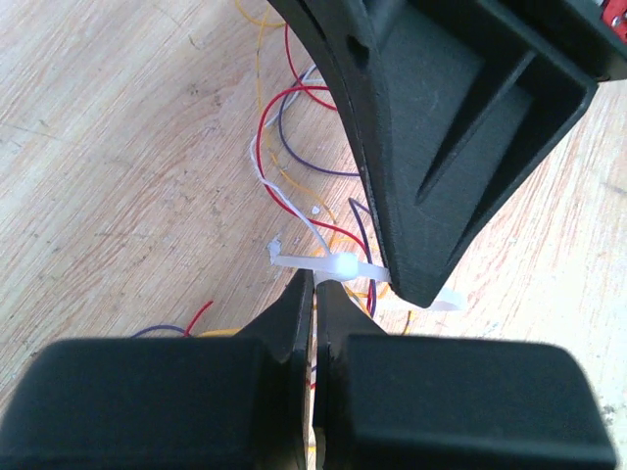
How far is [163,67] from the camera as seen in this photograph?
0.273 metres

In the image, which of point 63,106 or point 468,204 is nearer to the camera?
point 468,204

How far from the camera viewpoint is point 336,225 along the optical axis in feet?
0.774

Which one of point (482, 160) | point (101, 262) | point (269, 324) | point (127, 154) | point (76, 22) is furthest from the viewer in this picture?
point (76, 22)

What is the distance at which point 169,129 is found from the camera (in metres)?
0.256

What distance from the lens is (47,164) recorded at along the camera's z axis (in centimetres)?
24.5

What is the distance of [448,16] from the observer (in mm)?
96

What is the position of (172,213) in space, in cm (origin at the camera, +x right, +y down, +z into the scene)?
(-8.7, -1.4, 23.6)

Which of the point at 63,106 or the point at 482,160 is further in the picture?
the point at 63,106

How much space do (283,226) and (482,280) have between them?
0.403 feet

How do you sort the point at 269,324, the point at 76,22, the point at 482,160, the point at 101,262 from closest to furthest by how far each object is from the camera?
the point at 269,324
the point at 482,160
the point at 101,262
the point at 76,22

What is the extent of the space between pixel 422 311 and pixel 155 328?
151 mm

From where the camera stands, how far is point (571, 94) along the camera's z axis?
10.4cm

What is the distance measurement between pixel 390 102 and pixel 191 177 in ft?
0.568

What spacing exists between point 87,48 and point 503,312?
0.334 metres

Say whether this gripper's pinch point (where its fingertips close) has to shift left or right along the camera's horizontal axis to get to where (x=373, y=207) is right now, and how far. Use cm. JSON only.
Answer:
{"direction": "right", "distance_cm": 2.5}

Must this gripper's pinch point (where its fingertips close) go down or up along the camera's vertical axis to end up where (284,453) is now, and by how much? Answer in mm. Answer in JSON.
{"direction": "down", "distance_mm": 19}

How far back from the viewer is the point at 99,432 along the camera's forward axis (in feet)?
0.097

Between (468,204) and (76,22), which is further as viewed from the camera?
(76,22)

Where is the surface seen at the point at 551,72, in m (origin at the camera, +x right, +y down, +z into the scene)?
(0.063, -0.043, 0.101)

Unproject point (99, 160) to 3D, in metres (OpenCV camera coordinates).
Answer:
(-0.140, -0.050, 0.247)

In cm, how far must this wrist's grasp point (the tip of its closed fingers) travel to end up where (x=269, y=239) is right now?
8.7

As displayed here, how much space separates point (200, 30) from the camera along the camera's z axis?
28.5 cm

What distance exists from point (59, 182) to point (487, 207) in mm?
250

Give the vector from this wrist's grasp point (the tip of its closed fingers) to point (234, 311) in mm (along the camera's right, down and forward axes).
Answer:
(-39, 25, 68)

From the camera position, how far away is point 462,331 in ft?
0.709

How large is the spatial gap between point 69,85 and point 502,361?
1.055 feet
